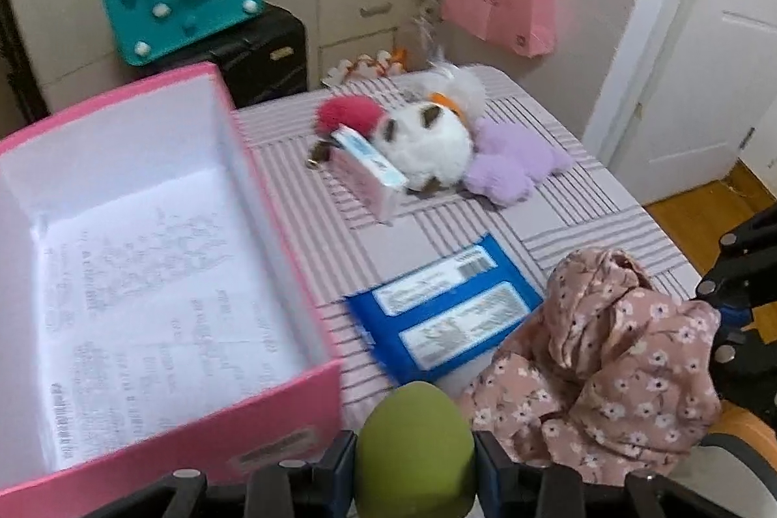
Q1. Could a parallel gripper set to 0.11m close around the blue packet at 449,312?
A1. Yep.

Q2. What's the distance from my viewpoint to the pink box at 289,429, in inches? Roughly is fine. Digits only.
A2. 9

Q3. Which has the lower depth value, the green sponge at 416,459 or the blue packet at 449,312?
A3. green sponge

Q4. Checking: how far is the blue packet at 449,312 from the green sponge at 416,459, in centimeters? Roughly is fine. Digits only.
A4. 21

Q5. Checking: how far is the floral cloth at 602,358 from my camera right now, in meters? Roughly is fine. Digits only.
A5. 0.14

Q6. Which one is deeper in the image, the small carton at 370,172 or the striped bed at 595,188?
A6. striped bed

